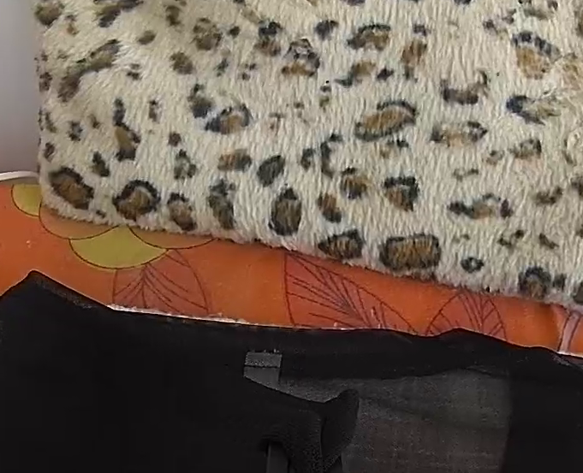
Which object lies further away from the lens, point 278,285 or point 331,10?
A: point 278,285 B: point 331,10
Answer: A
Is the distance from the camera to point 533,150 smaller than the distance from the camera to point 91,422?
A: No B: Yes
Answer: A
Let me know the depth of point 478,357.
A: 20.4 cm B: 44.0 cm C: 9.4 cm
Answer: A
distance from camera to point 288,346?
A: 20.4 cm B: 9.7 cm C: 42.6 cm
Answer: A
How far off is point 438,153 from whoever took this picture?
A: 34.8 cm B: 56.8 cm C: 21.3 cm
Answer: C
